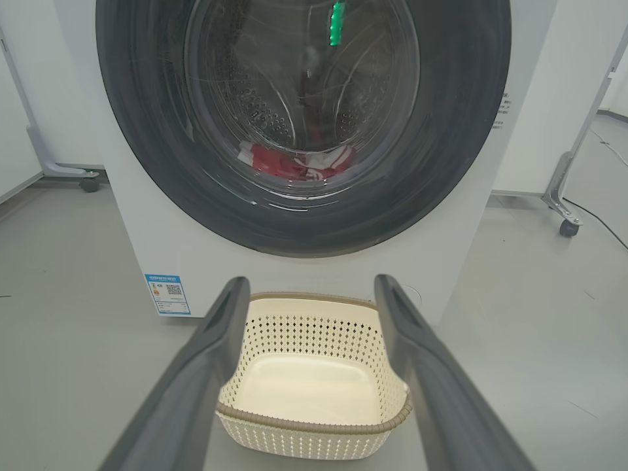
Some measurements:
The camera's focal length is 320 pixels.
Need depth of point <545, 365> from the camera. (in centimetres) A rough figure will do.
61

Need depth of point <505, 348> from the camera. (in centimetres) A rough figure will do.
64

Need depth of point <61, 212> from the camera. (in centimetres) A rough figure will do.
99

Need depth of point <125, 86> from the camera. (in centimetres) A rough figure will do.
38

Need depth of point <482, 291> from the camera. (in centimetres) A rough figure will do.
79

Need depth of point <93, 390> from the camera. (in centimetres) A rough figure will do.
51

